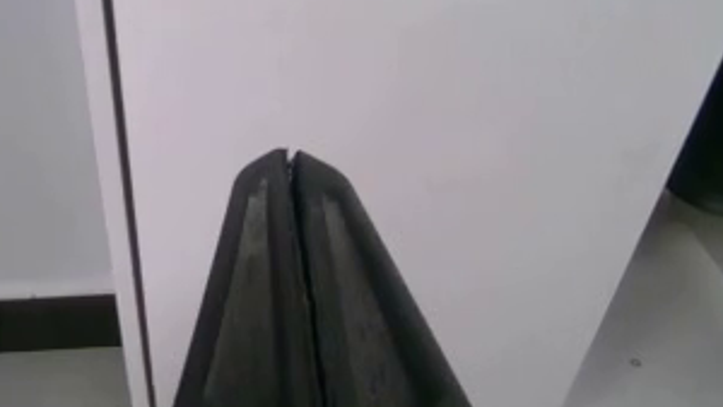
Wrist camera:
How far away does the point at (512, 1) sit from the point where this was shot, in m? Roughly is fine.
0.31
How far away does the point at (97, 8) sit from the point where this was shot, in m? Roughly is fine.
0.27
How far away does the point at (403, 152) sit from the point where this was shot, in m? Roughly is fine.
0.34
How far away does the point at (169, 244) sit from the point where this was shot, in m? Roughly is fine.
0.35
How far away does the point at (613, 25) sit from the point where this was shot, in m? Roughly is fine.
0.33
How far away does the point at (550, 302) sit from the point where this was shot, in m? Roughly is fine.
0.43
